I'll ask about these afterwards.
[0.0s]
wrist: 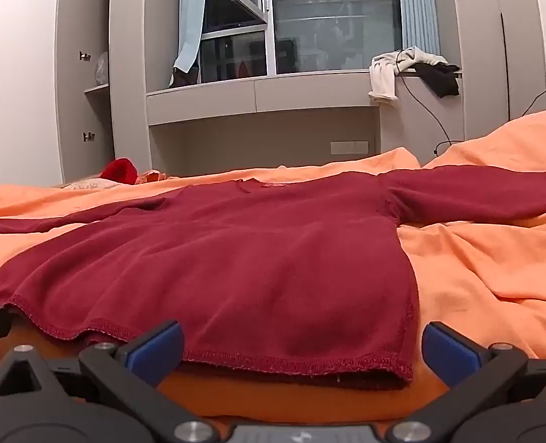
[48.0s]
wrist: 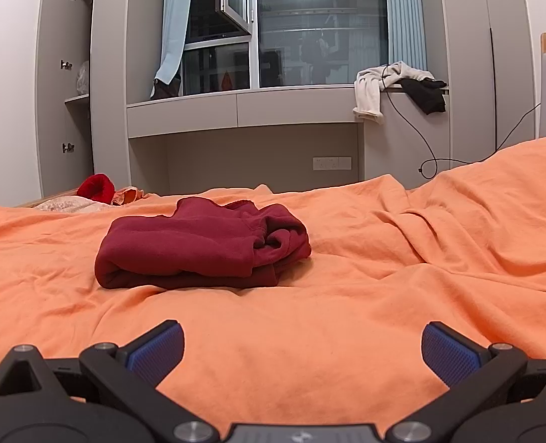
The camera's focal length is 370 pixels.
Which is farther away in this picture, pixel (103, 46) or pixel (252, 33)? Pixel (252, 33), by depth.
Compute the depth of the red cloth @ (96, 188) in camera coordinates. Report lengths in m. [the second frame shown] About 1.49m from the camera.
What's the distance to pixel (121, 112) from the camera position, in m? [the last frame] I'd say 2.07m.
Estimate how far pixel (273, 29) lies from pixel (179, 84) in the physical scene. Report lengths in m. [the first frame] Straight line: 0.88m.
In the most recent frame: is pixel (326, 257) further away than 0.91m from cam no
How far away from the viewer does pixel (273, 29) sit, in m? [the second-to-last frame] Roughly 2.57m from the viewpoint.
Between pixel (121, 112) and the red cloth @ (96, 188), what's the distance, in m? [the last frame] It's about 0.80m.
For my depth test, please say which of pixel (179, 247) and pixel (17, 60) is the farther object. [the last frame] That's pixel (17, 60).
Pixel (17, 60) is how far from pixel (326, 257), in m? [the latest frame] The distance is about 2.28m.
